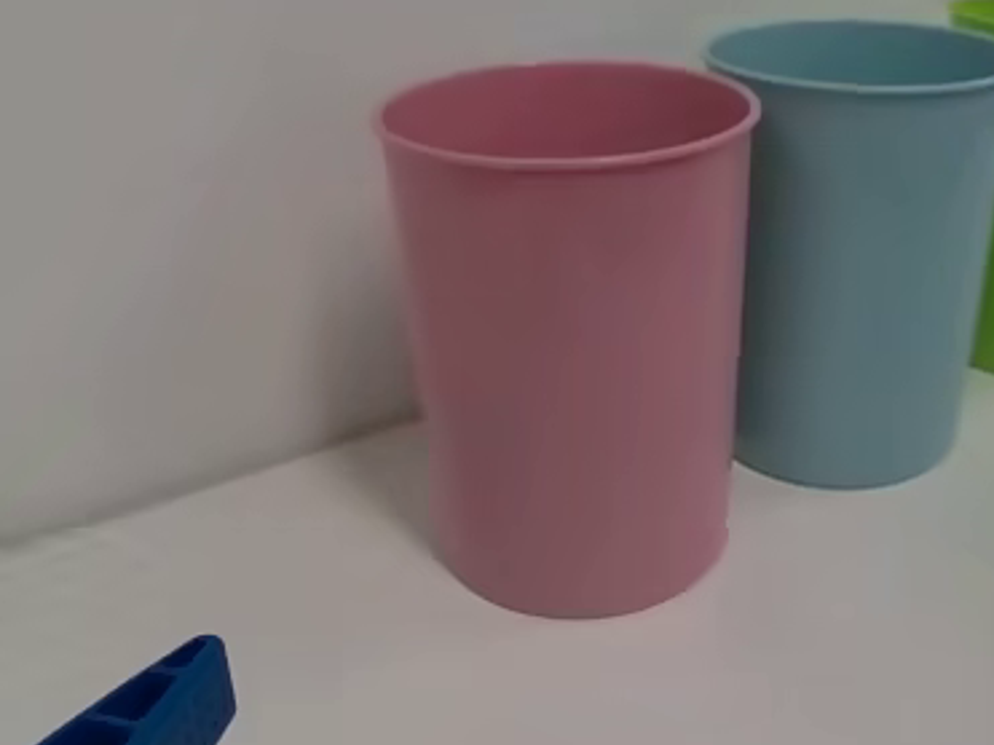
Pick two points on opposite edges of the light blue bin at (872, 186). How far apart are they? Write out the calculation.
Physical size: about 26.5 cm
Edges: (866, 22), (866, 486)
Size in pixels = 486 - 22 = 464 px
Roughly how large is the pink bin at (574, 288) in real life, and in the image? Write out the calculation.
Physical size: about 26.8 cm
Edges: (568, 62), (568, 615)
Size in pixels = 615 - 62 = 553 px
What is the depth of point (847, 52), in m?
0.61
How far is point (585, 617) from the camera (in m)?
0.49
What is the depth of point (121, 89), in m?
0.49
